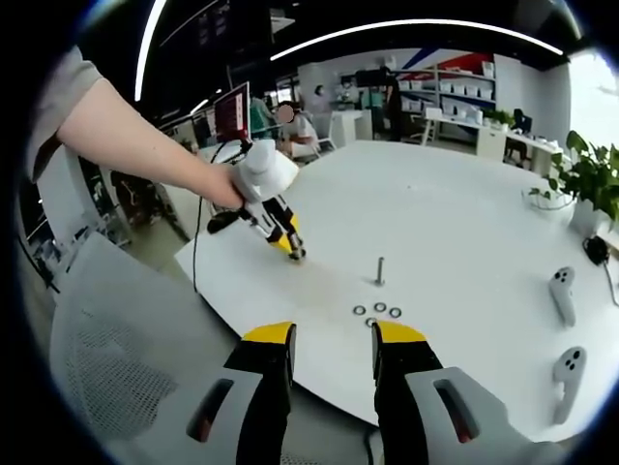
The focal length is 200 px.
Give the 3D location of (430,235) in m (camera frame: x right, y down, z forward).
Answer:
(0.228, 0.005, 0.400)

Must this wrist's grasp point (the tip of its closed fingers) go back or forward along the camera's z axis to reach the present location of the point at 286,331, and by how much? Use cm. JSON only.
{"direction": "back", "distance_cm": 3.4}

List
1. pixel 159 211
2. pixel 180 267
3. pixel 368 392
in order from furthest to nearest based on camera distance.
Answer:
1. pixel 159 211
2. pixel 180 267
3. pixel 368 392

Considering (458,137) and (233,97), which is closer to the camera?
(233,97)

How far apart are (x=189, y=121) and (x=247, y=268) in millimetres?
5709

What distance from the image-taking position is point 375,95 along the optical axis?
11.637 feet

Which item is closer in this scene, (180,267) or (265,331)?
(265,331)

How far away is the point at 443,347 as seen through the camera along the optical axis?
0.705ft

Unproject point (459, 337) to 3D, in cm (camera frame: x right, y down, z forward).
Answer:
(19.3, 14.9, 21.8)

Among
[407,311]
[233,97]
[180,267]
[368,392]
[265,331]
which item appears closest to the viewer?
[265,331]

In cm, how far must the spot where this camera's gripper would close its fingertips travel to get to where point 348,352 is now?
15.5

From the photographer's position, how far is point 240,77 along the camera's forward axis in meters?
3.608

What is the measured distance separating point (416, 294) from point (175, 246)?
8.117ft

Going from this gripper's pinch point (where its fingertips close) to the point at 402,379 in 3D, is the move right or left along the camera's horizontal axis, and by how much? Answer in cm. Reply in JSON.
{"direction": "right", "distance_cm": 1.8}

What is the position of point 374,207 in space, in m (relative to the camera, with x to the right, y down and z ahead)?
(0.131, -0.067, 0.523)

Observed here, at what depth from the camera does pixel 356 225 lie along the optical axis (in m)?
0.471

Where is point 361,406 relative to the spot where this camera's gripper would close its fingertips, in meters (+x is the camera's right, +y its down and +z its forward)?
(0.032, 0.151, 0.049)

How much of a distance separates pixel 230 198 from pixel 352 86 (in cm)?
513.6

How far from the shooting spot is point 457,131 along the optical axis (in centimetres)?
366.2

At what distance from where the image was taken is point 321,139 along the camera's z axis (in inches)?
105.01

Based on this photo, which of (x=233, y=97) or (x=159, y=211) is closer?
(x=233, y=97)

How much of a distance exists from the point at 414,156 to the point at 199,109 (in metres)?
5.595

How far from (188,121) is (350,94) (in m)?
4.232

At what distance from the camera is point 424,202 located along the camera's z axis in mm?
510

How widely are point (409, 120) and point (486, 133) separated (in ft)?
8.873

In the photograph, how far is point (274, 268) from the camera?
39.5cm

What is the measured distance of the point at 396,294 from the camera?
1.003 feet
